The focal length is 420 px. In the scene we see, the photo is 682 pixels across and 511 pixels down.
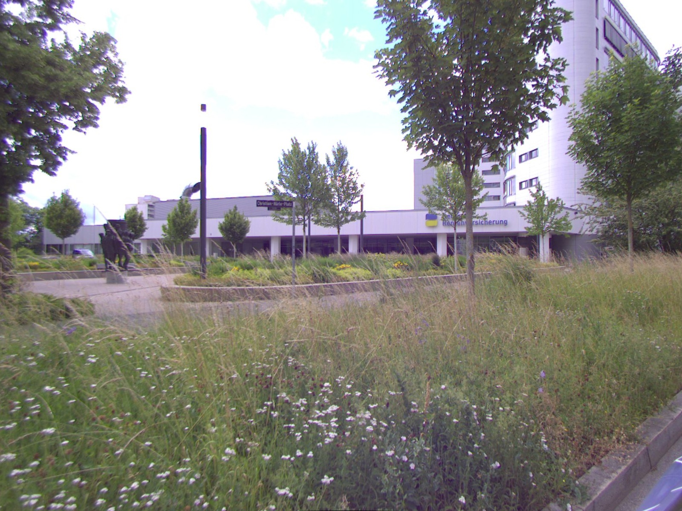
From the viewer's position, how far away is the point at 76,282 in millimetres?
22708

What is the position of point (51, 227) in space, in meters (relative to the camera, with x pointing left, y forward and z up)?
(21.30, 31.61, 2.00)

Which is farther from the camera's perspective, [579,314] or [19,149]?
[19,149]

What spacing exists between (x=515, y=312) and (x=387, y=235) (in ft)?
150

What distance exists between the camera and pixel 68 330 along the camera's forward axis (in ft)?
18.1

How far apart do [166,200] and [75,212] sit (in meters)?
35.0

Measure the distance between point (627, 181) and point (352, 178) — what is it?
1407cm

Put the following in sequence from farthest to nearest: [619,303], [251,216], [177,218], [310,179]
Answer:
1. [251,216]
2. [177,218]
3. [310,179]
4. [619,303]

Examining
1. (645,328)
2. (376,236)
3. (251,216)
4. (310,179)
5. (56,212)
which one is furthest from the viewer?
(376,236)

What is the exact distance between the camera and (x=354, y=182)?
2299 cm

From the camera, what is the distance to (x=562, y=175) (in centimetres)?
4551

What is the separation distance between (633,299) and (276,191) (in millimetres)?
16451

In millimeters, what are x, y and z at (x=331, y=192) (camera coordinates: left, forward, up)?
(539, 23916, 3449)

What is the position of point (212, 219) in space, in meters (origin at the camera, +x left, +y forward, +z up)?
(15.82, 52.44, 4.28)

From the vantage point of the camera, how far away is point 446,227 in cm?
4311

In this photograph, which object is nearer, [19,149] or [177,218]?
[19,149]

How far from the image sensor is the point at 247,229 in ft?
143

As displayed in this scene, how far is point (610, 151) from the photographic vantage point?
11.7 meters

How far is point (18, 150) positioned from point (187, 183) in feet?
193

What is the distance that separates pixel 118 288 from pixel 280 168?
9.59 m

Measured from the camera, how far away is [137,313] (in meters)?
5.50

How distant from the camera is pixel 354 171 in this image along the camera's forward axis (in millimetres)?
23501

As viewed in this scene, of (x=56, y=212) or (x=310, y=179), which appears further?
(x=56, y=212)
